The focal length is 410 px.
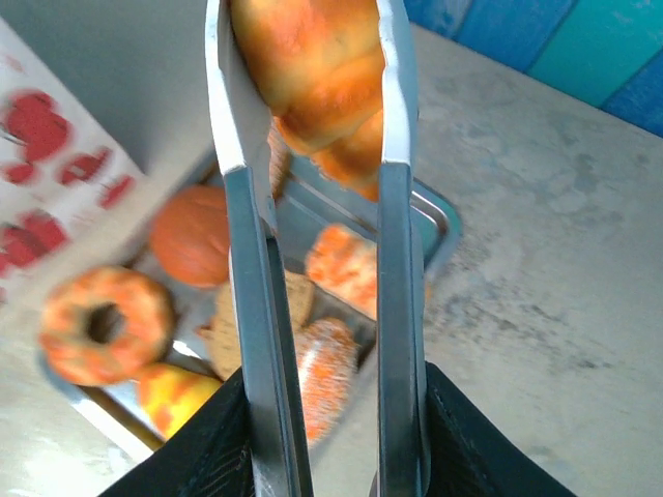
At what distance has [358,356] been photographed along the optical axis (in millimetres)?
372

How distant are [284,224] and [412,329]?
13.19 inches

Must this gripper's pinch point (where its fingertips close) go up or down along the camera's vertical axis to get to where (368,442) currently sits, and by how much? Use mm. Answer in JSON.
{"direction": "down", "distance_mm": 139}

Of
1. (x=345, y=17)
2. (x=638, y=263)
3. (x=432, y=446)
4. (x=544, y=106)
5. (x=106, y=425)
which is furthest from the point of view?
(x=544, y=106)

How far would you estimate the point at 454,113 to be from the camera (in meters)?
0.451

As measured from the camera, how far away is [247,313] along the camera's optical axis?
0.276 feet

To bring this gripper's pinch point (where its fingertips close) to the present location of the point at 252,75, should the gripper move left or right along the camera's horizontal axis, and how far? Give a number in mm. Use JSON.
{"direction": "left", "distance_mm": 26}

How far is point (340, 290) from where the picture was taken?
351mm

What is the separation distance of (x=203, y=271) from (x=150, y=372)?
9.4 cm

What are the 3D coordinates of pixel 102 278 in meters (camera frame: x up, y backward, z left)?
(-0.028, -0.353, 0.201)

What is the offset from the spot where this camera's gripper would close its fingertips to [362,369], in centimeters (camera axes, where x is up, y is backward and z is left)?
(-7.9, -27.2, -2.6)

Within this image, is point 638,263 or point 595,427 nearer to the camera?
point 595,427

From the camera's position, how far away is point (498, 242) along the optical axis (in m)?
0.409

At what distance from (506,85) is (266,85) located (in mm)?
427

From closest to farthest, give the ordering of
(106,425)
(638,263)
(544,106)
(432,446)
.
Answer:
(432,446)
(106,425)
(638,263)
(544,106)

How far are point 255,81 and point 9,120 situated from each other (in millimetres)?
242

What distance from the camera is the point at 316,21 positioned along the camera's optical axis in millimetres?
116

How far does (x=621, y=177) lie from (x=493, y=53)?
0.203 metres

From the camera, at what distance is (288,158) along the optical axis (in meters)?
0.422

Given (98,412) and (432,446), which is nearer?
(432,446)

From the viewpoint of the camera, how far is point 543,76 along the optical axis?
476 mm

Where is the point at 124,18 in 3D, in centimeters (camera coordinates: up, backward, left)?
(27.0, -47.5, 24.5)

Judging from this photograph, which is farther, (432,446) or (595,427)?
(595,427)

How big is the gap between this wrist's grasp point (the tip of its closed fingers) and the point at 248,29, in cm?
10.1

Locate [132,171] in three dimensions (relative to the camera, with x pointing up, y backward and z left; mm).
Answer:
(74, -397, 196)

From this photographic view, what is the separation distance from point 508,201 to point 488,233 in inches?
1.71

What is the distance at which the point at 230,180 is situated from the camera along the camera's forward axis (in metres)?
0.095
